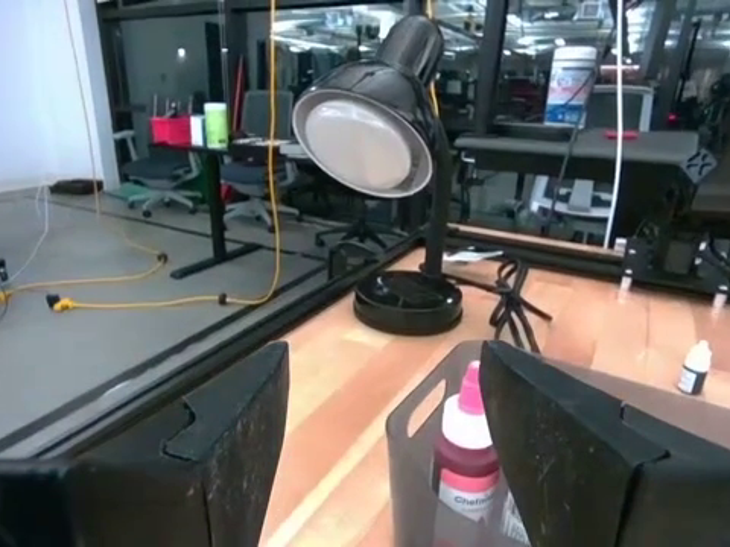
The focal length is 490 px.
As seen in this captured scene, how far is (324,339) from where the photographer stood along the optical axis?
1.714 ft

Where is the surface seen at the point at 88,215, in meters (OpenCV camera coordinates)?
(-2.292, -0.486, 3.977)

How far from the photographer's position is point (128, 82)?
419.8 cm

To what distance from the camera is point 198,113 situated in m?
2.557

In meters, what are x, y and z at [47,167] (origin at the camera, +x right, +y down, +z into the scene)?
(-2.727, -0.909, 4.099)

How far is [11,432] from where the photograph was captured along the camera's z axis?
1574 millimetres

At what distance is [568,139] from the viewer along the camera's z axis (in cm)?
109.5

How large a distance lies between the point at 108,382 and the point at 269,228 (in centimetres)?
188.2

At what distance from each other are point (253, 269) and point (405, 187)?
267.8 centimetres

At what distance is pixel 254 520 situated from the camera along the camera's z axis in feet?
0.258

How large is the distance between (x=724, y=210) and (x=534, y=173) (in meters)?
0.464

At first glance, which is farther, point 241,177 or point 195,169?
point 195,169

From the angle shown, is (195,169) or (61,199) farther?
(61,199)

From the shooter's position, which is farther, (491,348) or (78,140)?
(78,140)

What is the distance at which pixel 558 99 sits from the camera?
53.84 inches

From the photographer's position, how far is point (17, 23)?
12.186 feet

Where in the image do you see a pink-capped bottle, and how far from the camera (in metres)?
[466,441], 0.241 metres

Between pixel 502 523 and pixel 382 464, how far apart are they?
0.127 metres
